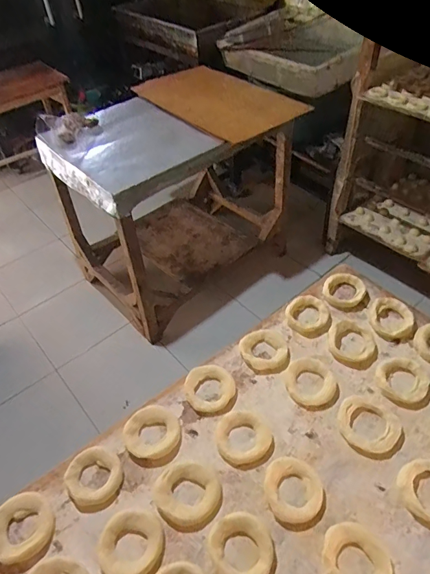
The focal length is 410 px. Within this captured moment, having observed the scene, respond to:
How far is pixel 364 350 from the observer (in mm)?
573

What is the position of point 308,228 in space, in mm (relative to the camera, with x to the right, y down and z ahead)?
(481, -301, 2128)

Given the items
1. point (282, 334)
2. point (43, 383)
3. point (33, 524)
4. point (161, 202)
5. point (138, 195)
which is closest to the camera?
point (33, 524)

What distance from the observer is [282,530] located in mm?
436

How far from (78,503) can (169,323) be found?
1361 mm

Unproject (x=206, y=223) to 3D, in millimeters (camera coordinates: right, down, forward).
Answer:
(-41, -323, 2117)

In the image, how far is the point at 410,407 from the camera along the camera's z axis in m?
0.516

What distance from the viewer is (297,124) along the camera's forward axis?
2.197 meters

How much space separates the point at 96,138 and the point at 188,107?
40.7cm

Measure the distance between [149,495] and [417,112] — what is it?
4.735ft

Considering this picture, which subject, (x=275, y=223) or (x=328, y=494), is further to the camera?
(x=275, y=223)

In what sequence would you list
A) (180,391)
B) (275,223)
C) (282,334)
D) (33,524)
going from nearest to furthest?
(33,524) → (180,391) → (282,334) → (275,223)

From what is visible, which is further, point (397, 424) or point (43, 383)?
point (43, 383)

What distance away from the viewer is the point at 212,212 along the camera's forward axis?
2.335 meters

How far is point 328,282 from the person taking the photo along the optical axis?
651 millimetres

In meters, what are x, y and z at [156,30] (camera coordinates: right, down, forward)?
(-0.318, -1.392, 2.242)

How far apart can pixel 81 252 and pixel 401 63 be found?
1.606 meters

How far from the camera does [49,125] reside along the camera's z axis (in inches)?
64.22

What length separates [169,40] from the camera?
2.267m

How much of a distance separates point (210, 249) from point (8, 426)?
3.679ft

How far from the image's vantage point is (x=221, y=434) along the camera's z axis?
0.499 m

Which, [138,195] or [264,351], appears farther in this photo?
[138,195]

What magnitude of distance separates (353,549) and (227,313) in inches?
60.09
